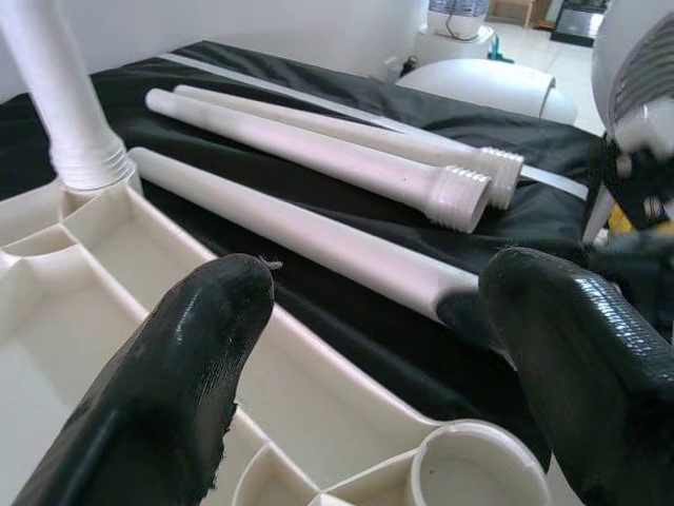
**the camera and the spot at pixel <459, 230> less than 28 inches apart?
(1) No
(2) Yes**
2

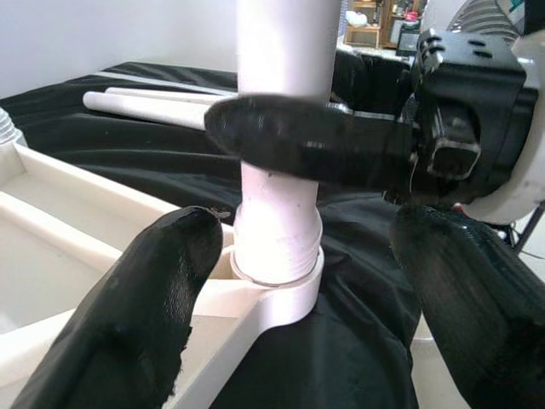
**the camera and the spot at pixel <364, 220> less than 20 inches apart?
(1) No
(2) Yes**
2

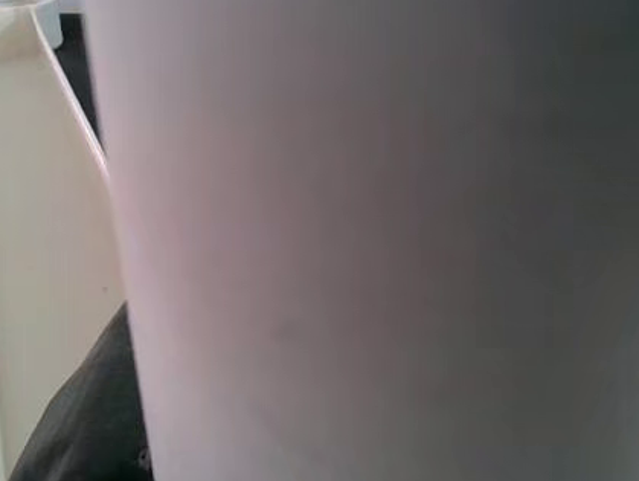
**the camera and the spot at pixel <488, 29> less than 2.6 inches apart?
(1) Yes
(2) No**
1

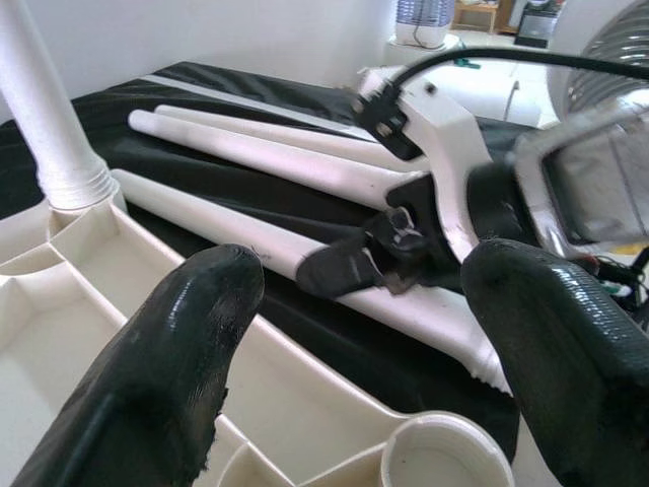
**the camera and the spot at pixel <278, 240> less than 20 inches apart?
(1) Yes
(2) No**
1

